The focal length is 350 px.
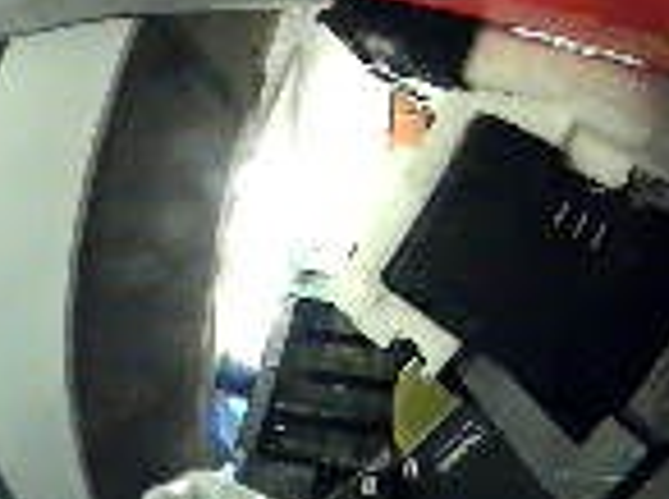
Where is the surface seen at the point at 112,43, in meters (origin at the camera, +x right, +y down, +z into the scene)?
(-1.276, -1.103, 1.515)

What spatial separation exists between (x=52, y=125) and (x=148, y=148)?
613 millimetres

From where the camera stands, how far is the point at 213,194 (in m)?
2.81

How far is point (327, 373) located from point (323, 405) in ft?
1.35

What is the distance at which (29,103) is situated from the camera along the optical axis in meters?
1.58

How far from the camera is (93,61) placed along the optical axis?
5.018 feet

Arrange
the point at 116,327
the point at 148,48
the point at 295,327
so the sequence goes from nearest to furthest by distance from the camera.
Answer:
the point at 148,48 < the point at 116,327 < the point at 295,327

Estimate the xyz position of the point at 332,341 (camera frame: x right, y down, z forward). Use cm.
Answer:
(-2.2, 109.3, 421.2)

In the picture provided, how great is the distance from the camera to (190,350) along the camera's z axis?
9.905ft

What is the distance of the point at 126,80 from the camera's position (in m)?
1.58

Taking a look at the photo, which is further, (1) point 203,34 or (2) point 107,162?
(1) point 203,34

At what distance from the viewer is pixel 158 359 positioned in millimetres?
2571

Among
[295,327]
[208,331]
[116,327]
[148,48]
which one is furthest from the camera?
[295,327]

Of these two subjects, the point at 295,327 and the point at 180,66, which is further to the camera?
the point at 295,327

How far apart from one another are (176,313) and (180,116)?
1.54 meters

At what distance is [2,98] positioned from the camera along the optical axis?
1609 millimetres

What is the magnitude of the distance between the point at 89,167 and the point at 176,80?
0.86m

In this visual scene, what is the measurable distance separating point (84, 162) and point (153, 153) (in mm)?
504

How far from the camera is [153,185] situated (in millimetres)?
2084

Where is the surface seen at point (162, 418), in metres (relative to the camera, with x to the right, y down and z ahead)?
(-1.420, 1.529, 2.760)

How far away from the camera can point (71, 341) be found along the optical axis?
5.463 feet

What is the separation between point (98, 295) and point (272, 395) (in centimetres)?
256.7

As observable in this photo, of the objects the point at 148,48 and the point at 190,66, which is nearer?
the point at 148,48
